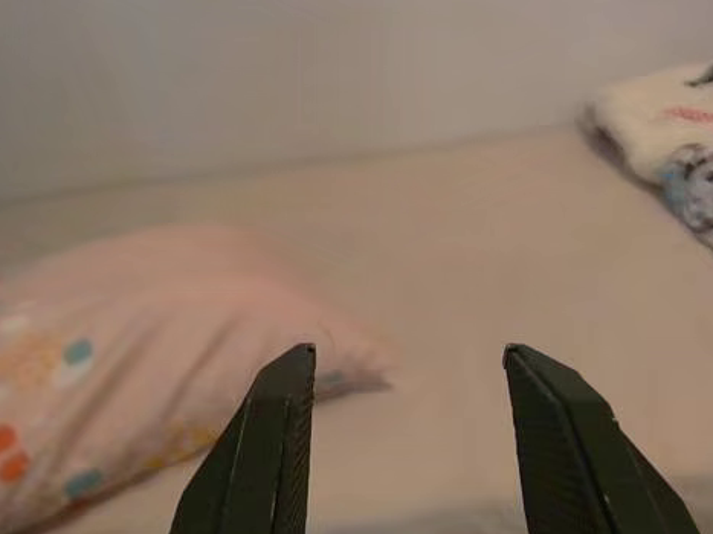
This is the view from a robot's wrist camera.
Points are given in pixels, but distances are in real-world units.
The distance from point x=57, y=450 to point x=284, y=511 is 502 mm.
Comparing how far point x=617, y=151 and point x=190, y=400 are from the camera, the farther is point x=617, y=151.
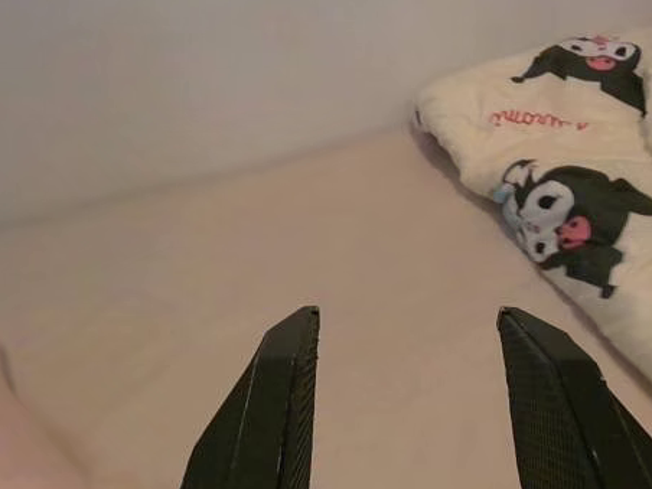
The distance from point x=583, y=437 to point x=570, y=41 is 986 mm.
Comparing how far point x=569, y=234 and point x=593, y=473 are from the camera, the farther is point x=569, y=234.
